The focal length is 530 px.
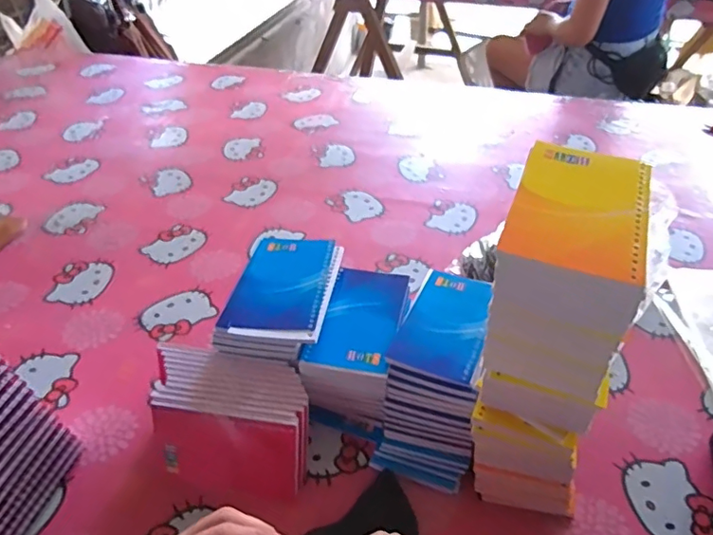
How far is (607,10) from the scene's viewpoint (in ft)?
4.377

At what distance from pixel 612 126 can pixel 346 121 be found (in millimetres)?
510

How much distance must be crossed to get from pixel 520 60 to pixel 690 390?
134.3 cm

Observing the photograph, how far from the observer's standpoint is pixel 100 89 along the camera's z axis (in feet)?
3.828

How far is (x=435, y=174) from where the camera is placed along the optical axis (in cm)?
87.5

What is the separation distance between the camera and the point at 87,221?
2.690 feet

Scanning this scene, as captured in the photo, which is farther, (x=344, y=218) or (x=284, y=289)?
(x=344, y=218)

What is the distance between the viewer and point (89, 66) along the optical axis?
1.244 metres

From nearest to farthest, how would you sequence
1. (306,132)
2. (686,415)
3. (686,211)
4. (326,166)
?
(686,415) < (686,211) < (326,166) < (306,132)

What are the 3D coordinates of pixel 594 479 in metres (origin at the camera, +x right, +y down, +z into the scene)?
(0.219, 0.195, 0.474)

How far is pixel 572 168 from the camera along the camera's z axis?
1.150 feet

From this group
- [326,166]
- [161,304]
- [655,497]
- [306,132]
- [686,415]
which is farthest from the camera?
[306,132]

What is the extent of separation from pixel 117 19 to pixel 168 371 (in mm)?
1376

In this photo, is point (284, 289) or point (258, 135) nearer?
point (284, 289)

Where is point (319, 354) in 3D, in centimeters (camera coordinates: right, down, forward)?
(-3.3, 8.0, 49.7)

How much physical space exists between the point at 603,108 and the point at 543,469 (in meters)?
0.873

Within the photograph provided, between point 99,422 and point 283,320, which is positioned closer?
point 283,320

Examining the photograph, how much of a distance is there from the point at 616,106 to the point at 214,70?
88.6 cm

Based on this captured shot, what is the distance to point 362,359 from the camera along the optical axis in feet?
1.600

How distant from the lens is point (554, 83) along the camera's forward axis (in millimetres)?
1556

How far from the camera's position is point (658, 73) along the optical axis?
149.1 cm

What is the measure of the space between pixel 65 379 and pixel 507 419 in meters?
0.466

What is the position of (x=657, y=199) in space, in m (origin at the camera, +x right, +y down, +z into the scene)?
(0.321, -0.072, 0.547)
